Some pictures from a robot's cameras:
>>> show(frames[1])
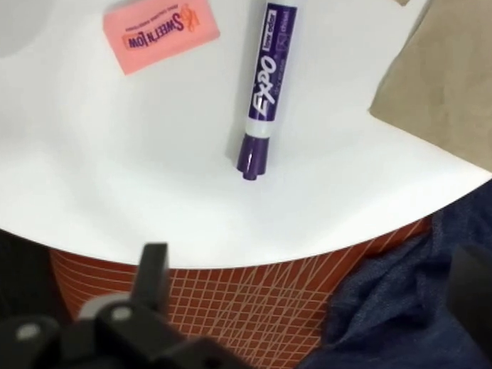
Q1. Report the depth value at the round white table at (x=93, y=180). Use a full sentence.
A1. In this image, the depth of the round white table at (x=93, y=180) is roughly 33.1 cm.

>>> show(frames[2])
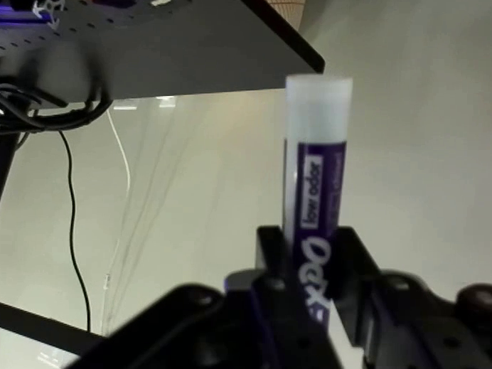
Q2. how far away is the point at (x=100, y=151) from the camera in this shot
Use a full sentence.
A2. The point at (x=100, y=151) appears at a camera distance of 173.7 cm.

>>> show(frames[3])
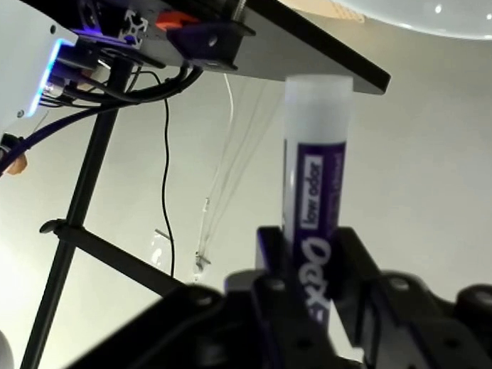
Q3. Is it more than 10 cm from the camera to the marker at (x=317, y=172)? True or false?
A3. True

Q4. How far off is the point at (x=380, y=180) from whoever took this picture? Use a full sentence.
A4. The camera is separated from the point at (x=380, y=180) by 128.7 cm.

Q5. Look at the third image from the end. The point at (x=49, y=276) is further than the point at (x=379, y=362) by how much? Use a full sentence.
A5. The point at (x=49, y=276) sits deeper in the scene than the point at (x=379, y=362), by 54.4 cm.

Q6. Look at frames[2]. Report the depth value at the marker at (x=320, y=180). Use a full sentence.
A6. Looking through the camera, the marker at (x=320, y=180) is about 15.0 cm away.

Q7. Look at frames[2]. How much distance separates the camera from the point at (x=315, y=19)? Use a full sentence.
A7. The depth at the point at (x=315, y=19) is 144.4 cm.

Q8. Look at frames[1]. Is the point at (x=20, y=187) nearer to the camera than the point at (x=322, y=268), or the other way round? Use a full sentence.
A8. Between the point at (x=322, y=268) and the point at (x=20, y=187), the one closer to the camera is the point at (x=20, y=187).

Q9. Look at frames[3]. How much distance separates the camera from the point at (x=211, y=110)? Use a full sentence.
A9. From where the picture was taken, the point at (x=211, y=110) is about 177.3 cm away.

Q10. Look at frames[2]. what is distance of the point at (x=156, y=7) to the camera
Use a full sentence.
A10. Measured from the camera, the point at (x=156, y=7) is 29.7 cm away.

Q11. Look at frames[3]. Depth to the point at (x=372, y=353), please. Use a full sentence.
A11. The camera's distance to the point at (x=372, y=353) comes out to 12.8 cm.

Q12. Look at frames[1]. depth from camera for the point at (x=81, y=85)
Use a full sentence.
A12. The z-distance from the camera to the point at (x=81, y=85) is 30.9 cm.

